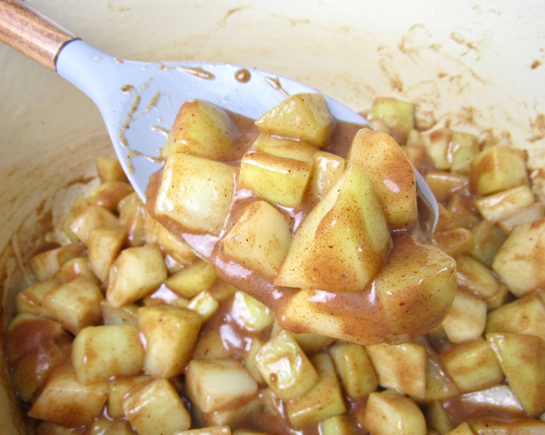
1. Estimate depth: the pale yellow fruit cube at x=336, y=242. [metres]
Depth: 0.109 metres.
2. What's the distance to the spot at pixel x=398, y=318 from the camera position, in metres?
I'd estimate 0.110 metres.
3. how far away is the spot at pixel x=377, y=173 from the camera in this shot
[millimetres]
It's roughly 123 millimetres from the lens.
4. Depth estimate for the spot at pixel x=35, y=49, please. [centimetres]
It's about 14.6 centimetres away.
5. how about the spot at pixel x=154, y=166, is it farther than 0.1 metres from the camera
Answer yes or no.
Yes
